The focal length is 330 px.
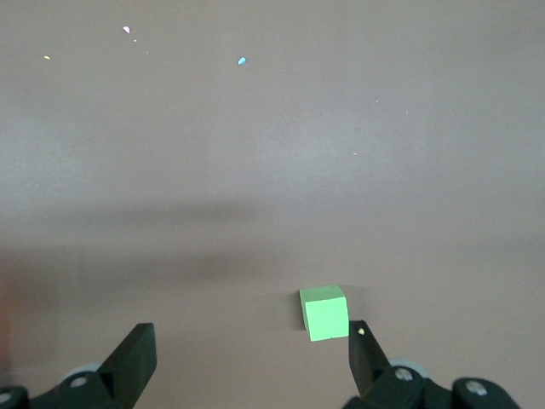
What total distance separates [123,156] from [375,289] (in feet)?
1.461

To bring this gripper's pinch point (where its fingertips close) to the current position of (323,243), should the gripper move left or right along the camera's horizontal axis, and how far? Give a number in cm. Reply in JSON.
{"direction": "right", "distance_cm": 8.8}

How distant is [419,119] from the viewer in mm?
508

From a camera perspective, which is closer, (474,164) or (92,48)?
(92,48)

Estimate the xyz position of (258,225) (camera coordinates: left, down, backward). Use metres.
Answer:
(0.025, 0.031, -0.515)

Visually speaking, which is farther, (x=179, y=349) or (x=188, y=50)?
(x=179, y=349)

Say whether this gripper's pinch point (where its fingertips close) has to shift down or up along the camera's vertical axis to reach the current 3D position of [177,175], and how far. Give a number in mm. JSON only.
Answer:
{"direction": "up", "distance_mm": 105}

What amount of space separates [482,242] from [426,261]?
96 mm

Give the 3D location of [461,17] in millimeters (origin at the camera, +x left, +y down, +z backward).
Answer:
(-285, -286, -495)

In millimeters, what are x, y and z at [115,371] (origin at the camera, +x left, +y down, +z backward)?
(55, 57, -113)

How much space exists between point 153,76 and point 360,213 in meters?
0.378

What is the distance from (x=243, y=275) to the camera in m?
0.522

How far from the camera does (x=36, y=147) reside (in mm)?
495

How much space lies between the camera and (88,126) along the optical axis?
49.5cm

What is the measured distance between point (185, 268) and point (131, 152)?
0.196m

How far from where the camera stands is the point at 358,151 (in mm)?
509

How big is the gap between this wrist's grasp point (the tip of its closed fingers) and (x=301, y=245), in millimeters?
360

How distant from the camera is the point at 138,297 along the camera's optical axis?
20.48 inches

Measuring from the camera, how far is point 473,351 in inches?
21.38

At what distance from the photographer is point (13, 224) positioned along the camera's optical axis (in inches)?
19.87

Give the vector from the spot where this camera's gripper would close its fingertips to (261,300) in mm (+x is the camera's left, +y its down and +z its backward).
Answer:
(11, 91, -362)

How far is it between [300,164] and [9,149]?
17.38 inches

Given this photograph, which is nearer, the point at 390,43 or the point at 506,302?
the point at 390,43

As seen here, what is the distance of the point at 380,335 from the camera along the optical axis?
537mm

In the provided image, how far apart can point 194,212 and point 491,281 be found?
492 mm
